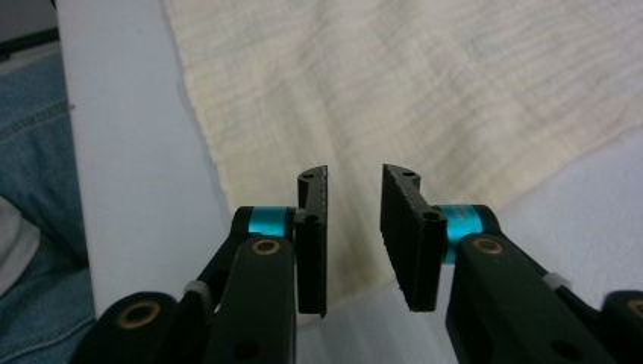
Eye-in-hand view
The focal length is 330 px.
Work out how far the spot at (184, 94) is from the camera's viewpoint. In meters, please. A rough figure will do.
0.17 meters
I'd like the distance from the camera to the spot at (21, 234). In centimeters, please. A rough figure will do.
25 centimeters
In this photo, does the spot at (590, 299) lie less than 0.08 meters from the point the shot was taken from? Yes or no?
No
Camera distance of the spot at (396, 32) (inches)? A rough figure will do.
7 inches
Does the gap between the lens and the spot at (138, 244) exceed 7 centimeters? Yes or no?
Yes
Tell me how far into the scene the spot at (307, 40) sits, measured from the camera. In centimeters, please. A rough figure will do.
18 centimeters
